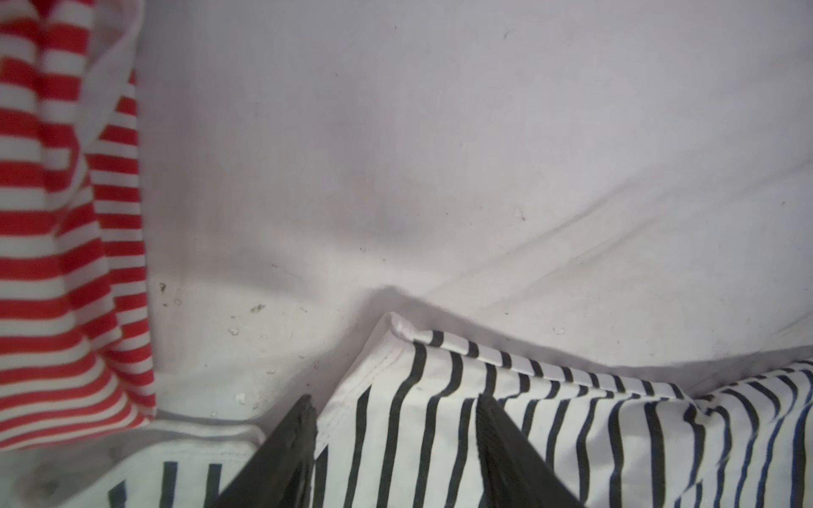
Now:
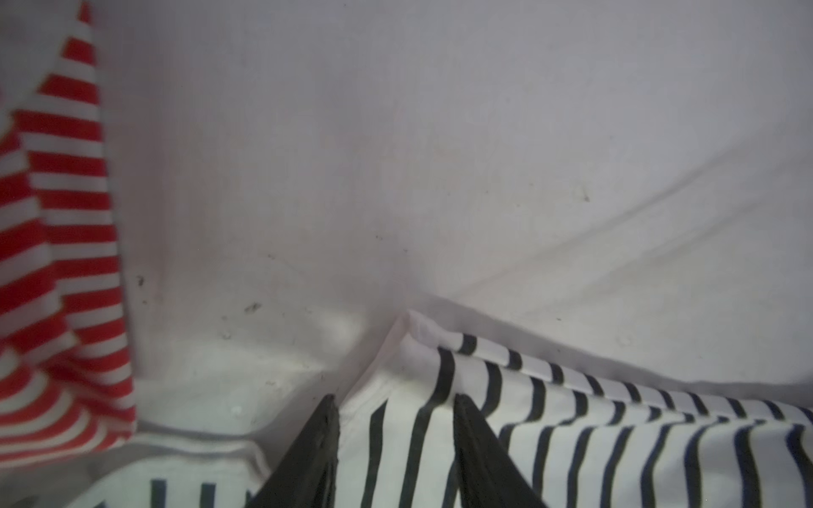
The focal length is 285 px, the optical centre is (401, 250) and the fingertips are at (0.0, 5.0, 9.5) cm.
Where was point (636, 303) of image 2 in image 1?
[565, 300]
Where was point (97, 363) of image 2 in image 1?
[127, 356]
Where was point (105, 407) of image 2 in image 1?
[133, 393]
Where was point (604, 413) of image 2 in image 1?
[543, 390]
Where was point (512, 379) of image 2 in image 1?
[471, 364]
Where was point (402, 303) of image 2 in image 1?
[383, 304]
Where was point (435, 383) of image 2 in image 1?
[410, 369]
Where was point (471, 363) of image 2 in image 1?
[439, 352]
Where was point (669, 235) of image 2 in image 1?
[588, 246]
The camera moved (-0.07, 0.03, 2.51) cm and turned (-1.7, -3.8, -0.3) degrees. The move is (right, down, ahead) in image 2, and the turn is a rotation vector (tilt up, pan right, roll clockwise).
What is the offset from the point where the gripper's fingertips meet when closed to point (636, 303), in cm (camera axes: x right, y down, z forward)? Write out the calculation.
In image 1: (565, 300)
Lens distortion: small
Without the rotation = (565, 300) rotated by (1.7, 3.8, 0.3) degrees = (590, 294)
Disparity in x = 590 − 636 = -46 px
Pixels from centre = 590 − 401 = 189 px
Depth = (focal length × move right − pixels from centre × move ahead) / disparity = (285 × (-0.07) − 189 × 2.51) / (-46) = (-19.95 − 474.39) / (-46) = -494.34 / (-46) = 10.7 cm
Right of the camera = (x − centre x) × depth / focal length = (636 − 401) × 10.7 / 285 = 8.8 cm
Down from the camera = (y − centre y) × depth / focal length = (303 − 250) × 10.7 / 285 = 2.0 cm
From the fingertips = (right, down, depth) − fingertips = (8.8, 2.0, 10.7) − (0.0, 5.0, 9.5) = (8.8, -3.0, 1.2) cm
If I closed now, would that point be between the fingertips? no
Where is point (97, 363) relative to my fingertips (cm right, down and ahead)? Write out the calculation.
In image 1: (127, 356)
Lens distortion: small
Without the rotation = (127, 356) rotated by (1.7, 3.8, 0.3) degrees = (163, 339)
Disparity in x = 163 − 97 = 66 px
Pixels from centre = 163 − 401 = -238 px
Depth = (focal length × move right − pixels from centre × move ahead) / disparity = (285 × (-0.07) − (-238) × 2.51) / 66 = (-19.95 − (-597.38)) / 66 = 577.43 / 66 = 8.7 cm
Right of the camera ≈ -9.4 cm
Down from the camera ≈ 3.3 cm
From the fingertips = (right, down, depth) − fingertips = (-9.4, 3.3, 8.7) − (0.0, 5.0, 9.5) = (-9.4, -1.7, -0.8) cm
If I closed now, would that point be between the fingertips? no
